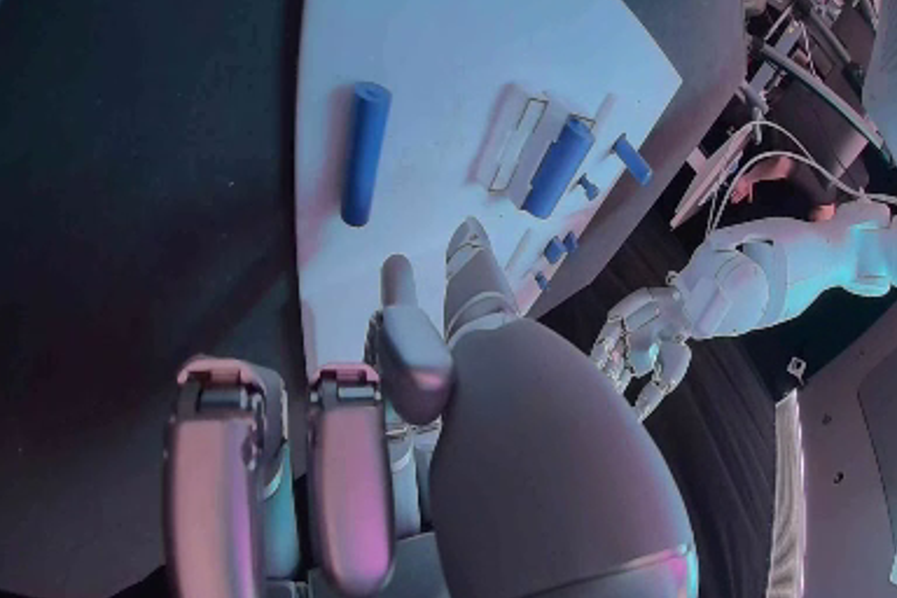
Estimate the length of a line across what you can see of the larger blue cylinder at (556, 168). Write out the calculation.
Physical size ≈ 6.4 cm
Opposite edges: (530, 214), (586, 119)
Apparent size = sqrt((586 - 530)^2 + (214 - 119)^2) = 110 px
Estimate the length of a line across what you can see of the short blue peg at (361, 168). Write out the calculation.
Physical size ≈ 4.9 cm
Opposite edges: (353, 225), (374, 82)
Apparent size = sqrt((374 - 353)^2 + (225 - 82)^2) = 145 px
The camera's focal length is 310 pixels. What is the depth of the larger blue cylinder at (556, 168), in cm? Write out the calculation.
Depth = focal length * physical size / apparent size = 310 * 6.4 / 110 = 18.0 cm
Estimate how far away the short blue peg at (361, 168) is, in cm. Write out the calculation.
Depth = focal length * physical size / apparent size = 310 * 4.9 / 145 = 10.5 cm
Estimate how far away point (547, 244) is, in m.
0.35
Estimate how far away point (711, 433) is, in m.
1.39
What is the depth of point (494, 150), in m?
0.17
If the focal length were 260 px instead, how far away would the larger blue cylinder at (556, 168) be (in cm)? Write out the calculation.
Depth = focal length * physical size / apparent size = 260 * 6.4 / 110 = 15.1 cm
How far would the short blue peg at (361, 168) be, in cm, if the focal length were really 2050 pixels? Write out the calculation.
Depth = focal length * physical size / apparent size = 2050 * 4.9 / 145 = 69.3 cm
